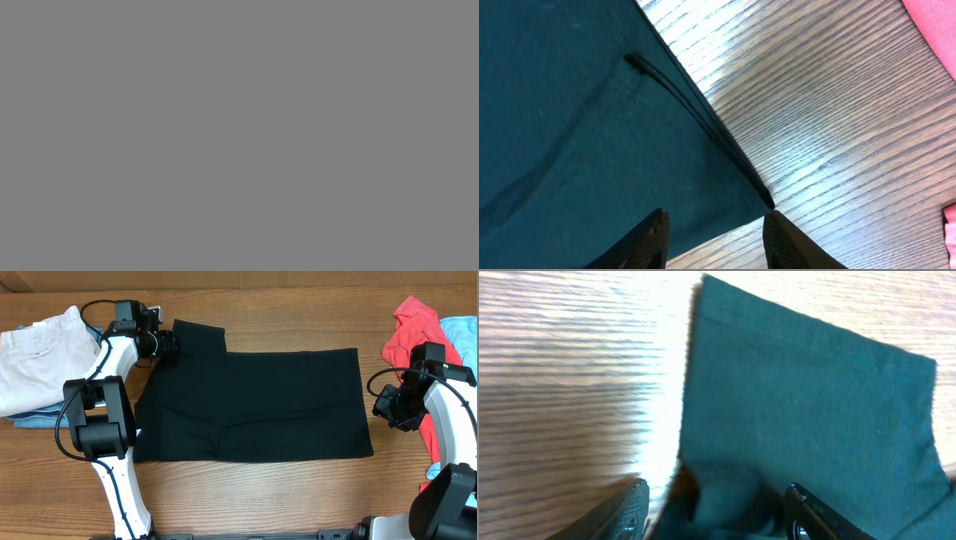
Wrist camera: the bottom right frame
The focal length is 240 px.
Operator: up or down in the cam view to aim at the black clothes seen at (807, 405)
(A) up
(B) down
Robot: A
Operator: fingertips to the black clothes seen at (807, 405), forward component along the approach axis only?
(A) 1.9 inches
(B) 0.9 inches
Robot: A
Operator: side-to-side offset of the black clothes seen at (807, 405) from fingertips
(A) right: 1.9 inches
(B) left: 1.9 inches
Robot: A
